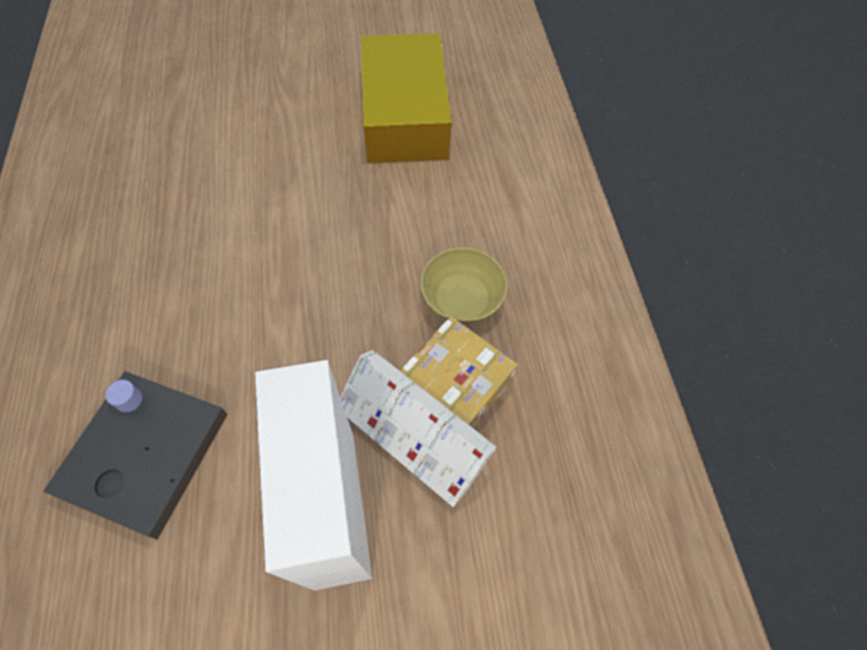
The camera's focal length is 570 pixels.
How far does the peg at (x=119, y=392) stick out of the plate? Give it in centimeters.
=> 2.3
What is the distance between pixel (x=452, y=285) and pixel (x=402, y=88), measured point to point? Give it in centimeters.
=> 30.0
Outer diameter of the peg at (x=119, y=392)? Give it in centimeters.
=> 2.8
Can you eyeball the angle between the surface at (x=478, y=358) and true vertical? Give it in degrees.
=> 90
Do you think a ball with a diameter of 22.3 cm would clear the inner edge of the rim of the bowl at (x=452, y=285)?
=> no
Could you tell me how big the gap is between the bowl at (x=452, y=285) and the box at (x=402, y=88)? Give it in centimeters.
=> 18.3
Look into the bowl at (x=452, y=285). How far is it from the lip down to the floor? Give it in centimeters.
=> 3.2
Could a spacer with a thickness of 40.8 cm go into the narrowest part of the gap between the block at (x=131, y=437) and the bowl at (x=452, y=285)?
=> no
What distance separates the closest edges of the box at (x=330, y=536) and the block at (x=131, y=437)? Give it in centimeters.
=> 9.4
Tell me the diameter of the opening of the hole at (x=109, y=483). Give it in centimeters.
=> 3.0
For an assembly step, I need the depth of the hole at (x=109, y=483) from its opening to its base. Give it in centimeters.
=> 0.6
